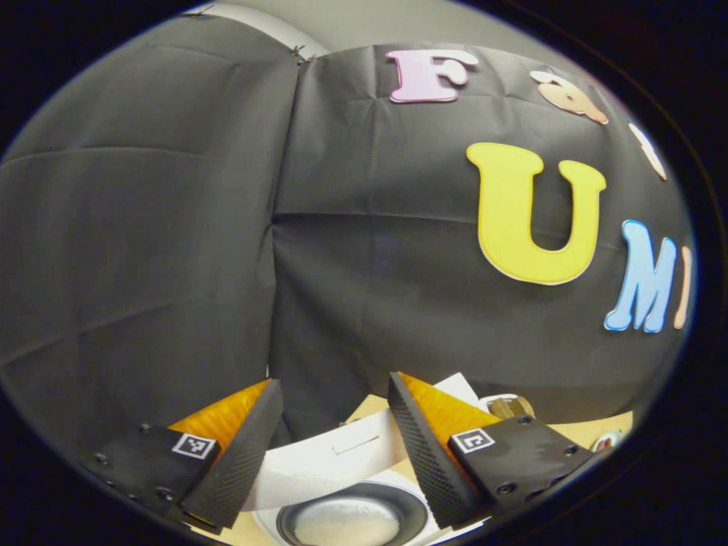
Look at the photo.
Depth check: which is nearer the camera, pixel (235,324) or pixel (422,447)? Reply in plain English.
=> Pixel (422,447) is closer.
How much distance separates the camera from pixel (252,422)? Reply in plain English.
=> Roughly 85 millimetres from the viewpoint.
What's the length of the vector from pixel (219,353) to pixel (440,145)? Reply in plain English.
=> The distance is about 818 millimetres.
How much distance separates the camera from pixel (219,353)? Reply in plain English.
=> The camera is 535 millimetres from pixel (219,353).
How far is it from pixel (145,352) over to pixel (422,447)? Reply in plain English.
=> Approximately 578 millimetres.
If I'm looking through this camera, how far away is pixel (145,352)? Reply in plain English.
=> Approximately 343 millimetres.
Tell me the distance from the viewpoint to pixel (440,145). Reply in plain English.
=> Close to 473 millimetres.
